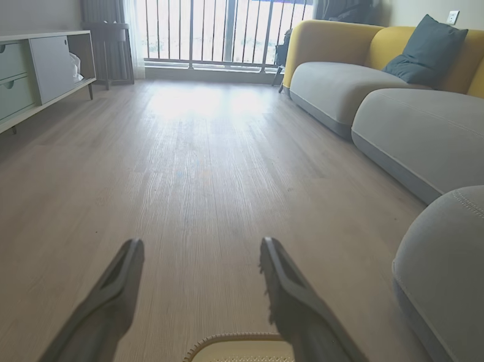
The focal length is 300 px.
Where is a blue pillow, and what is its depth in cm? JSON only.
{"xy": [421, 66], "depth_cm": 158.0}
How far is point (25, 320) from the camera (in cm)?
66.1
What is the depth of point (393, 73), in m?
1.752
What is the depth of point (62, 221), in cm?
98.4
